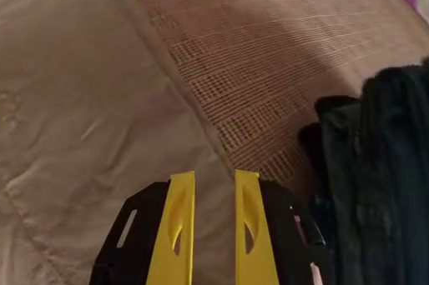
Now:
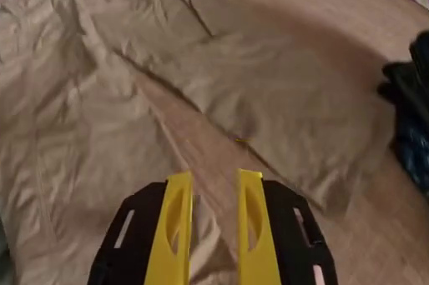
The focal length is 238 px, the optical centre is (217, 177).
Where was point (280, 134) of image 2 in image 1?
[100, 201]
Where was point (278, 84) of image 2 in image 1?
[134, 111]
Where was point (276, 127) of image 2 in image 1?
[100, 188]
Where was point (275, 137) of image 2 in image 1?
[93, 205]
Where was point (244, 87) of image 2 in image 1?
[81, 113]
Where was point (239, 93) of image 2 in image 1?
[68, 125]
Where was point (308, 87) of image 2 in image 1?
[184, 118]
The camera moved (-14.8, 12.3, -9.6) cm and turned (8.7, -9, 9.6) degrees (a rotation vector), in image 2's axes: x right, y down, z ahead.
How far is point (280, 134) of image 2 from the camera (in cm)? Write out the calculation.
In image 1: (100, 201)
Lens distortion: too large to triangulate
Depth by eye ~ 30.3 cm
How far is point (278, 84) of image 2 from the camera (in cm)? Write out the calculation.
In image 1: (134, 111)
Lens distortion: too large to triangulate
Depth by eye ~ 34.4 cm
